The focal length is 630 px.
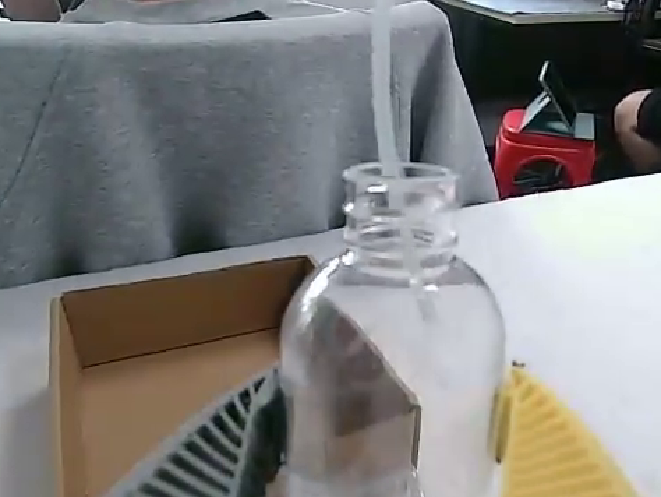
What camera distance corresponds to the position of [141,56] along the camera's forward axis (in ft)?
1.436

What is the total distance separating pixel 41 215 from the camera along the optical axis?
467mm

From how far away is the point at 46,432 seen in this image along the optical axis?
34.8 cm

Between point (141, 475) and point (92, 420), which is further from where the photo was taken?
point (92, 420)

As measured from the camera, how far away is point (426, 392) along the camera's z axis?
0.106 metres

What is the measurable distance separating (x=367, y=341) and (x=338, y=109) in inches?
16.58

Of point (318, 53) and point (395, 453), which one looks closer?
point (395, 453)

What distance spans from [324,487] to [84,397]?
0.302m

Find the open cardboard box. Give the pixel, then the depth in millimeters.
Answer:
(117, 366), 402 millimeters

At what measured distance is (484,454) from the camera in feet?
0.375

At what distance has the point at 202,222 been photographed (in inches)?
20.42

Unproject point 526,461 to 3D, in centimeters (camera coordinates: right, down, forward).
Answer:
(3.1, 3.4, 9.9)

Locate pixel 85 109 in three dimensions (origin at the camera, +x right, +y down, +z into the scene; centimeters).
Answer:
(-16.7, -9.5, 44.0)

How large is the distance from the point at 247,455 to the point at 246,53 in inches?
15.73

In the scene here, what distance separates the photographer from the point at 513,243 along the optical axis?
51.6 cm

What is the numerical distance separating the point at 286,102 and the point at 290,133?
26 mm

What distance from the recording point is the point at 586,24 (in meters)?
2.092
